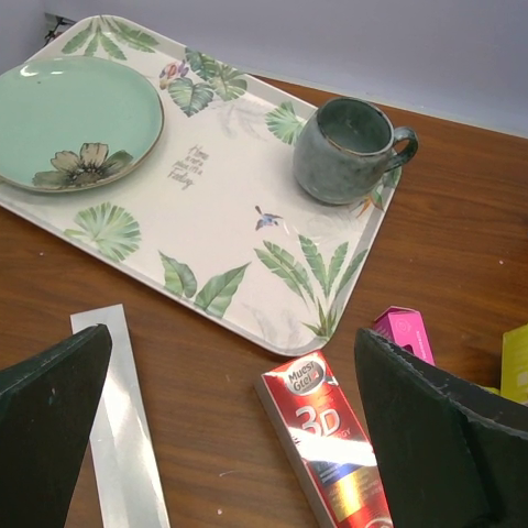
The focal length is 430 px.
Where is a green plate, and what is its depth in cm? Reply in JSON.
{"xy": [67, 123], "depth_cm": 46.2}
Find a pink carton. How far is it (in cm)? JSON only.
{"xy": [399, 325], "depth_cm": 38.6}
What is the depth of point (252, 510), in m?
0.331
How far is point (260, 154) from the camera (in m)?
0.495
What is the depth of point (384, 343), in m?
0.123
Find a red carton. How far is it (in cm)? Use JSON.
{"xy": [327, 444], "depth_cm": 32.5}
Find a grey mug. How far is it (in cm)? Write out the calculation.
Location: (343, 151)
Edges: (307, 191), (384, 114)
Span in pixels = √((384 - 307)² + (191 - 114)²) = 109 px
Actual span ≈ 10.8 cm
Distance from the camera = focal length · actual span / span in pixels = 430 · 10.8 / 109 = 42.6 cm
